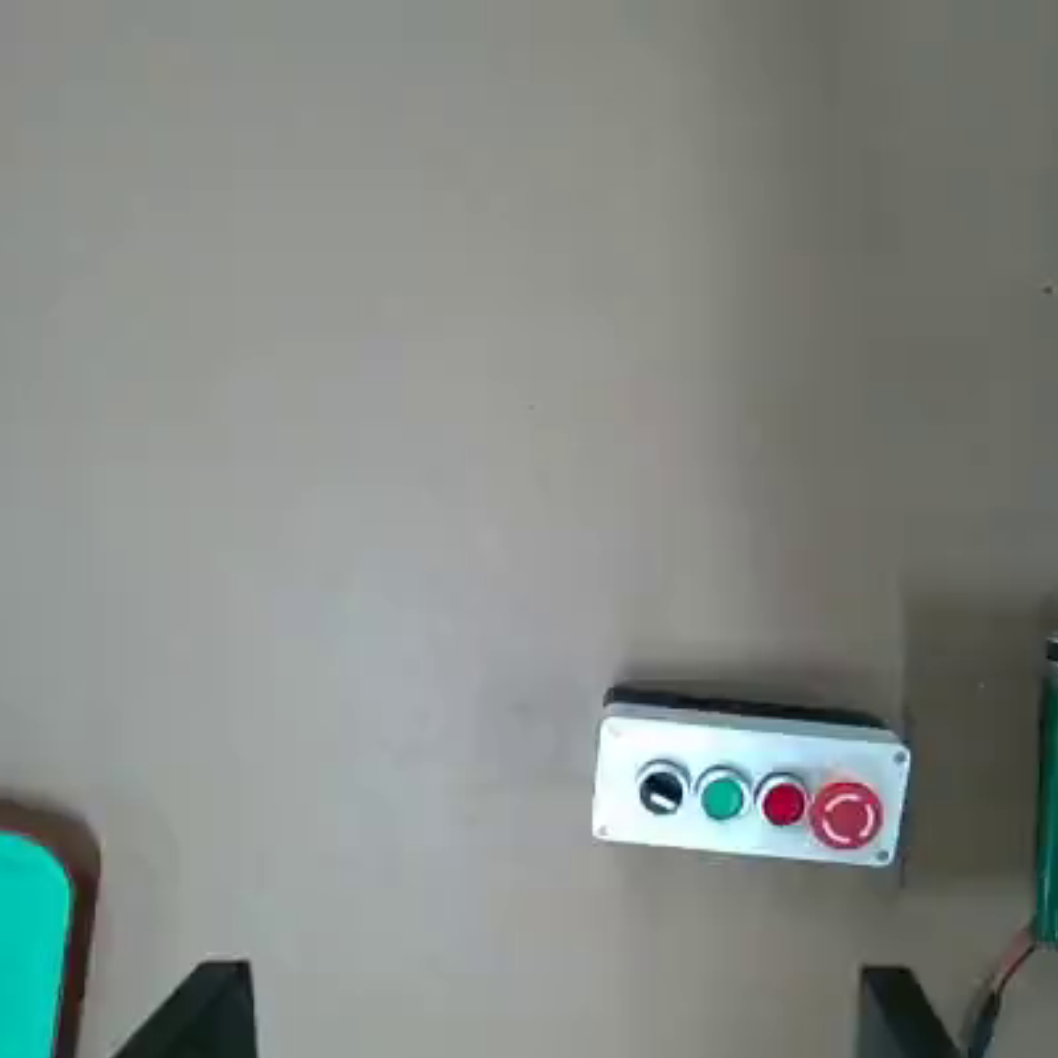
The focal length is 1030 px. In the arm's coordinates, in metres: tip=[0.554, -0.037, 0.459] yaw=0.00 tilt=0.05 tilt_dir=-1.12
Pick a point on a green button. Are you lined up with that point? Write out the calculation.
Green button: pixel (723, 794)
Where the gripper would land: (599, 600)
Offset right in the image ≈ 0.067 m
Offset up in the image ≈ -0.097 m
Image right, in the arm's axes = (cos(yaw), sin(yaw)) = (cos(0.00), sin(0.00)) = (1.000, 0.000)
Image up, in the arm's axes = (-sin(yaw), cos(yaw)) = (0.000, 1.000)
Move = offset right * image right + offset up * image up = 0.067 * (1.000, 0.000) + (-0.097) * (0.000, 1.000) = (0.067, -0.097) m
Target = tip + move = (0.554, -0.037) + (0.067, -0.097) = (0.621, -0.134) m
Distance to move = sqrt(0.067^2 + (-0.097)^2) = 0.118 m
Lined up (within 0.02 m)? 0.118 >= 0.02, so no
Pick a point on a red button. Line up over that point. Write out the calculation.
Red button: pixel (845, 818)
Where the gripper would land: (599, 600)
Offset right in the image ≈ 0.132 m
Offset up in the image ≈ -0.107 m
Image right, in the arm's axes = (cos(yaw), sin(yaw)) = (cos(0.00), sin(0.00)) = (1.000, 0.000)
Image up, in the arm's axes = (-sin(yaw), cos(yaw)) = (0.000, 1.000)
Move = offset right * image right + offset up * image up = 0.132 * (1.000, 0.000) + (-0.107) * (0.000, 1.000) = (0.132, -0.107) m
Target = tip + move = (0.554, -0.037) + (0.132, -0.107) = (0.686, -0.144) m
Distance to move = sqrt(0.132^2 + (-0.107)^2) = 0.170 m
Lined up to begin with (within 0.02 m)? 0.170 >= 0.02, so no
